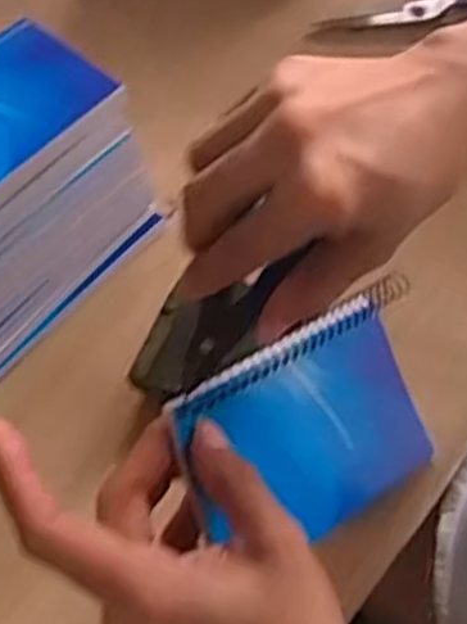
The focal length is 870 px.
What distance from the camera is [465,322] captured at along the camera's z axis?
493 mm

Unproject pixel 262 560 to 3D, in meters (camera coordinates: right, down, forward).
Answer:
(0.011, 0.087, 0.321)

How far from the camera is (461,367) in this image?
18.49 inches

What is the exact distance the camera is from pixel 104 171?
488mm

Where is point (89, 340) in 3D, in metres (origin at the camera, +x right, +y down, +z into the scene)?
(-0.081, 0.015, 0.505)

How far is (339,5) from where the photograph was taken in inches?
25.45

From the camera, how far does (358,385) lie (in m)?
0.42

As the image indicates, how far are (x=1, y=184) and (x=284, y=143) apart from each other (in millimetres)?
192

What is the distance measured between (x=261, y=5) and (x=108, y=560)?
0.47m

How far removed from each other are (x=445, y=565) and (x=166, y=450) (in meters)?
0.31

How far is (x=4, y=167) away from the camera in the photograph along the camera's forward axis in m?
0.44

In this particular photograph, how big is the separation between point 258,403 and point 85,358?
150mm

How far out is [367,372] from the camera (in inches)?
16.90

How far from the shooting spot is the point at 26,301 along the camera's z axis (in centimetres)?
48.7

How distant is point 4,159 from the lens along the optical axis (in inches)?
17.45

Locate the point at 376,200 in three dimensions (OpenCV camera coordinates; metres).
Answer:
(0.050, -0.039, 0.302)
